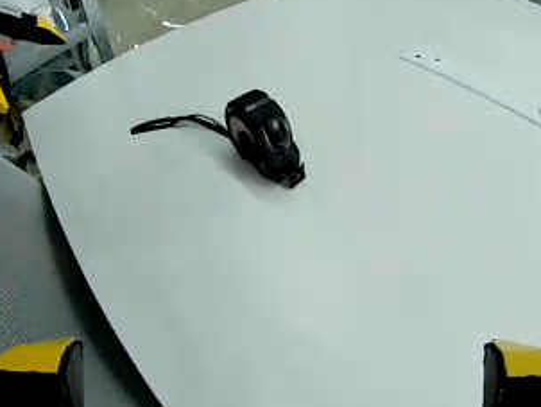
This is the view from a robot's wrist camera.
Question: The spot at (346, 242) and the spot at (344, 79): which one is nearer to the camera?
Answer: Of the spot at (346, 242) and the spot at (344, 79), the camera is closer to the spot at (346, 242).

Question: In this image, which is closer: the spot at (316, 65) or the spot at (206, 8)?
Answer: Between the spot at (316, 65) and the spot at (206, 8), the one more in the foreground is the spot at (316, 65).

Question: For this image, determine the depth of the spot at (448, 339).
Answer: The spot at (448, 339) lies at roughly 11.4 inches from the camera.

